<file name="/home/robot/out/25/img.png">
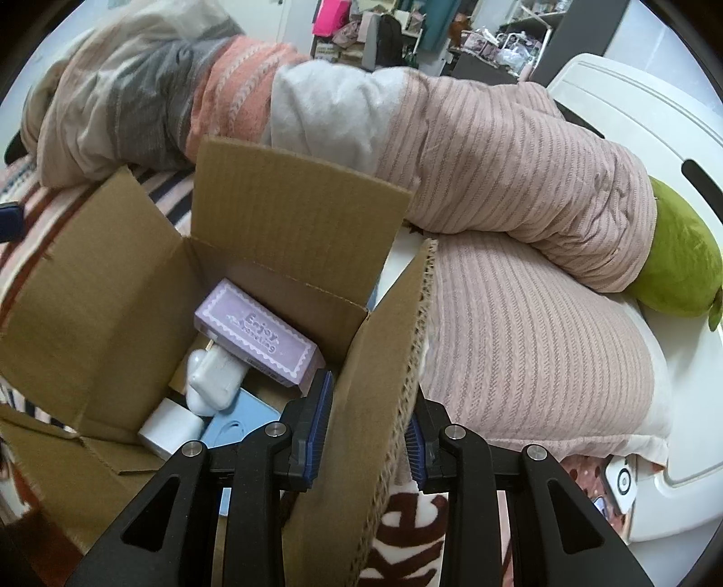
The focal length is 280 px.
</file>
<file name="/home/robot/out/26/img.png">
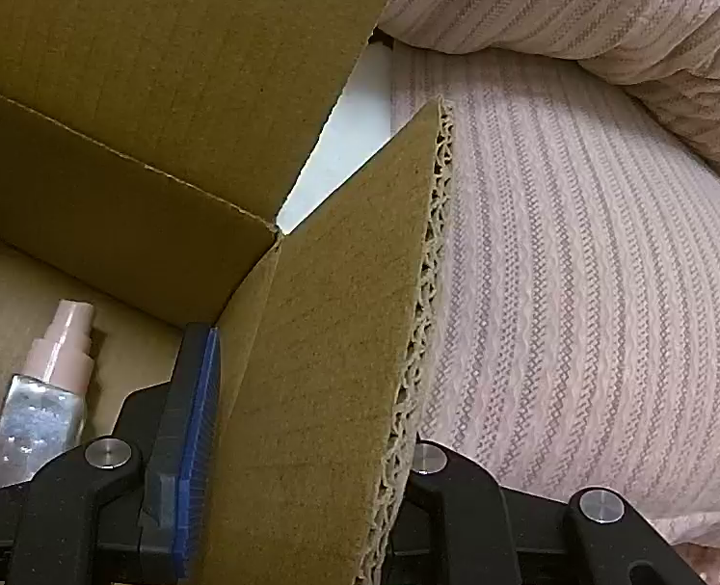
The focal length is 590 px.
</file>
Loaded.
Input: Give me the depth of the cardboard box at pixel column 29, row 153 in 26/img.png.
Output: ~0.156 m.
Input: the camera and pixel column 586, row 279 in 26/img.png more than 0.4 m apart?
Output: No.
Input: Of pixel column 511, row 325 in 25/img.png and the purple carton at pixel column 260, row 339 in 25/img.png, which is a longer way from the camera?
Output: Pixel column 511, row 325 in 25/img.png.
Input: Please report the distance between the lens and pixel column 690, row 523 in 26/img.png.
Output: ~0.238 m.
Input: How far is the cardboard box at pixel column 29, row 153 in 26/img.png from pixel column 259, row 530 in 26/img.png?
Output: ~0.135 m.
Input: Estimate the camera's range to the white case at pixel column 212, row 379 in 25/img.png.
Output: ~0.168 m.
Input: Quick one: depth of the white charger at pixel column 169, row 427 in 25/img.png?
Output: ~0.158 m.
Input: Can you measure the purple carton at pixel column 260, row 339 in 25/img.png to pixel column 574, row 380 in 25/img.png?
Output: ~0.256 m.
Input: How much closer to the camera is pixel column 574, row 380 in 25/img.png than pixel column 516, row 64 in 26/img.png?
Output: 0.140 m.
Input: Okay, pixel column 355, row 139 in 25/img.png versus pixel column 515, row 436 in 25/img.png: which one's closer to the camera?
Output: Pixel column 515, row 436 in 25/img.png.
